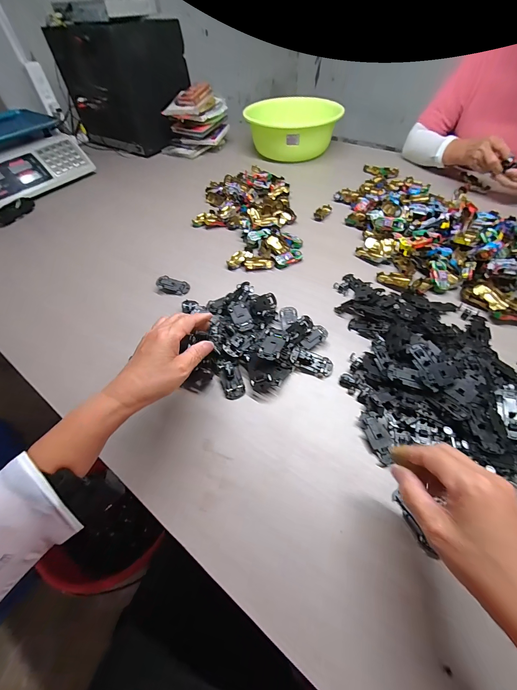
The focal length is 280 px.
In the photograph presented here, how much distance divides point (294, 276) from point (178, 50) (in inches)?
37.83

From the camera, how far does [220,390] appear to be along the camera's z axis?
41.5cm

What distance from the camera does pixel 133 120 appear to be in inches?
37.08

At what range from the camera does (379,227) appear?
24.71 inches

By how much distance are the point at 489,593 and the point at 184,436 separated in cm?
32.4

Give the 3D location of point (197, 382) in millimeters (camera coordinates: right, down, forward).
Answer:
(-88, 55, 407)

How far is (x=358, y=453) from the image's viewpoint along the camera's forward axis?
35.6 centimetres

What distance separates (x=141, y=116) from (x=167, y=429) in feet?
3.538

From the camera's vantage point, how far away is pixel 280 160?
93.6 centimetres

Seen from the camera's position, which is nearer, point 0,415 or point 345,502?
point 345,502

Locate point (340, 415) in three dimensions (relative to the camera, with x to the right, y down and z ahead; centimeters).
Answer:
(11.5, 9.8, 39.0)

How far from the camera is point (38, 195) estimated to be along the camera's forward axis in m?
0.821

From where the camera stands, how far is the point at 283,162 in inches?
37.70

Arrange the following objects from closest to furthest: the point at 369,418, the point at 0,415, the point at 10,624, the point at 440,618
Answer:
1. the point at 440,618
2. the point at 369,418
3. the point at 10,624
4. the point at 0,415

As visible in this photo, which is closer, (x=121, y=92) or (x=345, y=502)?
(x=345, y=502)

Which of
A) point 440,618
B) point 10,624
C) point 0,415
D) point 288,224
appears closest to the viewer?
point 440,618

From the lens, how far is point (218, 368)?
1.388 ft

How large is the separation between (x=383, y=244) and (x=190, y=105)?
0.792 metres

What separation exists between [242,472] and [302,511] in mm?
83

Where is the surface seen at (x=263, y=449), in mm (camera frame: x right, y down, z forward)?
(6, 136, 366)

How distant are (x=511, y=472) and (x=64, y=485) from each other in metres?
0.478

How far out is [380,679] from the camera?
247mm
